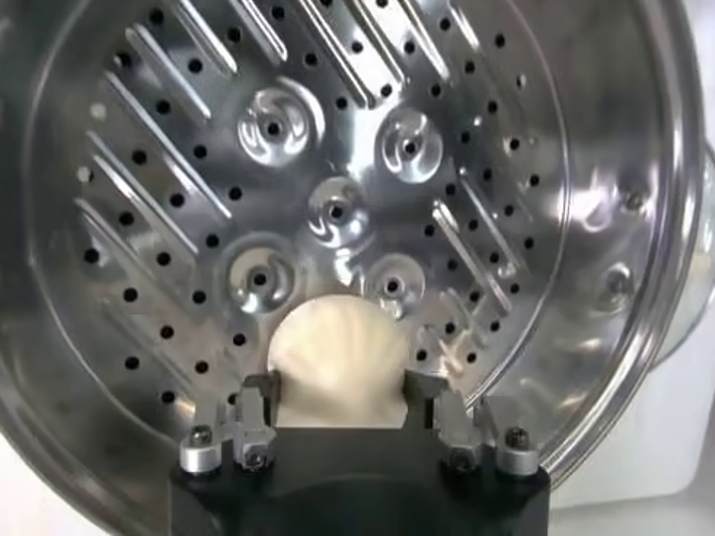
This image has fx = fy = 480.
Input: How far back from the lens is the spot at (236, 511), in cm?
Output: 12.4 cm
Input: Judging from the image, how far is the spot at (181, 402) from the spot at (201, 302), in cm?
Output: 5.9 cm
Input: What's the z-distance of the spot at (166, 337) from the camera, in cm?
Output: 22.7 cm
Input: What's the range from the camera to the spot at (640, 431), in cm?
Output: 58.2 cm
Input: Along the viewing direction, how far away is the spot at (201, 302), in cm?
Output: 23.0 cm
